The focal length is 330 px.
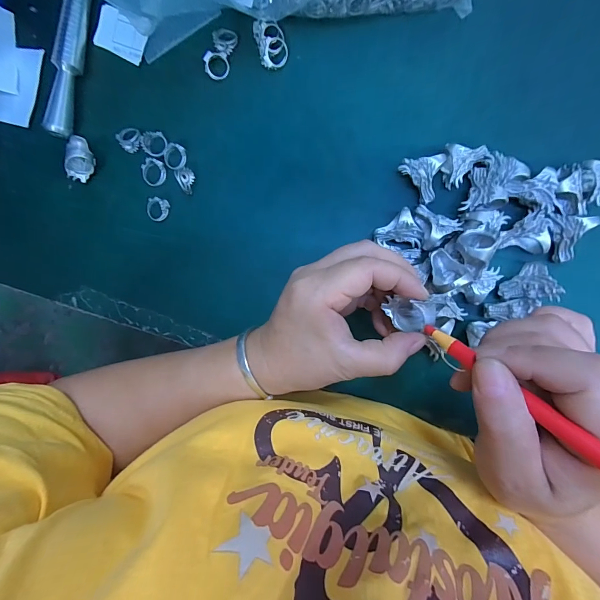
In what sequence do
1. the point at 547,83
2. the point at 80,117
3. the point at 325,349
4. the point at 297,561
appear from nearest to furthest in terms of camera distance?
the point at 297,561 < the point at 325,349 < the point at 547,83 < the point at 80,117

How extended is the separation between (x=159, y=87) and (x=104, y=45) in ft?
0.212

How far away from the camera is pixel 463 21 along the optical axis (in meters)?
0.271

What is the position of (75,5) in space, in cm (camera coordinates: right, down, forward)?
(-19.8, -26.0, 29.1)

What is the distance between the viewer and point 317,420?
0.667ft

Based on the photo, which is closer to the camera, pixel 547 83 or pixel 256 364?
pixel 256 364

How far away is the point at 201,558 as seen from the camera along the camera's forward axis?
124mm

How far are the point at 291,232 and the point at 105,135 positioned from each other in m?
0.203

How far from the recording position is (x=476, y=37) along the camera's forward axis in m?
0.271

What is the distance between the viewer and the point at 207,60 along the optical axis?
288mm

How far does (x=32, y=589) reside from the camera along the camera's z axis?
103mm

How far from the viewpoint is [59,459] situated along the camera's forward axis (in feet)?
0.549

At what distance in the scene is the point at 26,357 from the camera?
1.211 meters

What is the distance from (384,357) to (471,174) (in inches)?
7.02

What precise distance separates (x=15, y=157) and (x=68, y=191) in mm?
65

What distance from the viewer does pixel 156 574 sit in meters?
0.108

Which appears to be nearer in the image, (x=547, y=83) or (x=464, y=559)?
(x=464, y=559)

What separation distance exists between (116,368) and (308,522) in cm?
17.2

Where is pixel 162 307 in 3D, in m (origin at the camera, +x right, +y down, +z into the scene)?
(-0.132, 0.007, 0.318)

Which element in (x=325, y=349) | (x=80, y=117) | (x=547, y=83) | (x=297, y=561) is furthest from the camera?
(x=80, y=117)

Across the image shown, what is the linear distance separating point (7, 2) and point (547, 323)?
517 millimetres

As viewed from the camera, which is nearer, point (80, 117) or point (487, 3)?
point (487, 3)

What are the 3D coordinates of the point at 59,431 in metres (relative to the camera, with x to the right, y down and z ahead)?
(-0.136, 0.075, 0.187)
